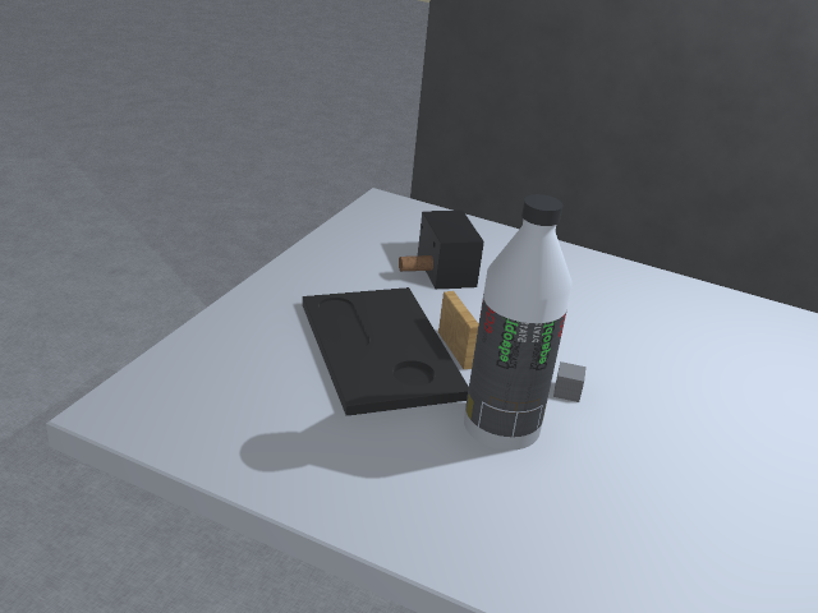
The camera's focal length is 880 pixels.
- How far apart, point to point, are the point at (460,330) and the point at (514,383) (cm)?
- 14.1 centimetres
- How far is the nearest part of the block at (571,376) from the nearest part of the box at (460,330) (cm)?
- 8.0 centimetres
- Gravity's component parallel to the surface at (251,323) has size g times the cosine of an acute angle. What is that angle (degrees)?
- 90 degrees
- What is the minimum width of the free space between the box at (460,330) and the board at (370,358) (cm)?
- 0.8 centimetres
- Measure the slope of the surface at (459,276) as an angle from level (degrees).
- 90 degrees
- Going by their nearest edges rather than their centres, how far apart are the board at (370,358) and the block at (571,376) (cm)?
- 8.3 centimetres
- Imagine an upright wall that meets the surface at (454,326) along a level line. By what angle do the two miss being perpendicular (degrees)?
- 90 degrees
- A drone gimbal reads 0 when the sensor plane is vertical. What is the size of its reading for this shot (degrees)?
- 31 degrees
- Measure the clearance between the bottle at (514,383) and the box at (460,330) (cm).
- 5.1 centimetres
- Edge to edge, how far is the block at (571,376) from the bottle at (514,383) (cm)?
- 3.7 centimetres
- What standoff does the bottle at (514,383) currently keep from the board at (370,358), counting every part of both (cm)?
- 0.8 centimetres
